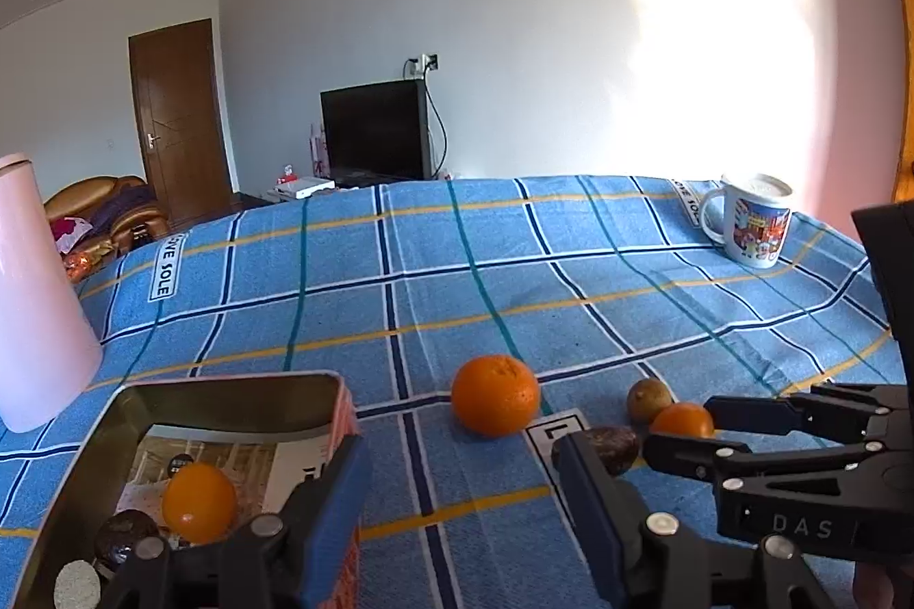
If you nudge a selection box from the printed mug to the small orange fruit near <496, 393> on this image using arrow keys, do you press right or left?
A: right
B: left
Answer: B
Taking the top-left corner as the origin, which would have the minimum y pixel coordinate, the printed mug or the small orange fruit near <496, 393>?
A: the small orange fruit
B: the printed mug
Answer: B
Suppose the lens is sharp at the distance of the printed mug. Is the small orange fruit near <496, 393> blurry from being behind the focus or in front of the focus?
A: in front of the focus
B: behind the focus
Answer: A
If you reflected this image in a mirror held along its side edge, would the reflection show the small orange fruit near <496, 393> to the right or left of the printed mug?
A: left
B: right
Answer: B
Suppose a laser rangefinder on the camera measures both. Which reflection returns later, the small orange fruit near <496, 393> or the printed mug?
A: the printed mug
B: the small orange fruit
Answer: A
